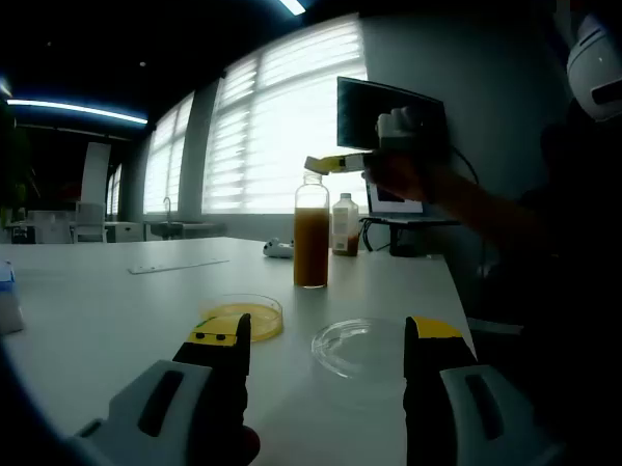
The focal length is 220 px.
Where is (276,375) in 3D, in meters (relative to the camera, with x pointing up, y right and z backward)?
(-0.122, -0.031, -0.159)

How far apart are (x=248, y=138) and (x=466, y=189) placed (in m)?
1.931

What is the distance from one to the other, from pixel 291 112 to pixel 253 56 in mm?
1144

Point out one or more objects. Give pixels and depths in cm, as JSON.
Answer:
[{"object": "dish", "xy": [264, 321], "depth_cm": 25.0}]

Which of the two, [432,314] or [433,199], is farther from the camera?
[433,199]

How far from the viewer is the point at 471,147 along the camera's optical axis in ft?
3.008

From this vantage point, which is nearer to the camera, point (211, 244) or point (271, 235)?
point (211, 244)

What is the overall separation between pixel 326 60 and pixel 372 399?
201.1cm

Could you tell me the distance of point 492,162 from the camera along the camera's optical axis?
0.858 metres

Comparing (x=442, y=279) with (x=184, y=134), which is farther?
(x=184, y=134)

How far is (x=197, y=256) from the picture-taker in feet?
2.115

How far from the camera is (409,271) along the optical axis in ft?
1.672

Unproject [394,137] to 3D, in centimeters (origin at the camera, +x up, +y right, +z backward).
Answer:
(15.1, 13.1, -30.9)

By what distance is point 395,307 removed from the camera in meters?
0.298

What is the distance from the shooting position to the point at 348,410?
4.55 inches

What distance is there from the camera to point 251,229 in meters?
1.819

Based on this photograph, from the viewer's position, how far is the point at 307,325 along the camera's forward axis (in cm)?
25.9

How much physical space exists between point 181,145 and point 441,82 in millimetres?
3105
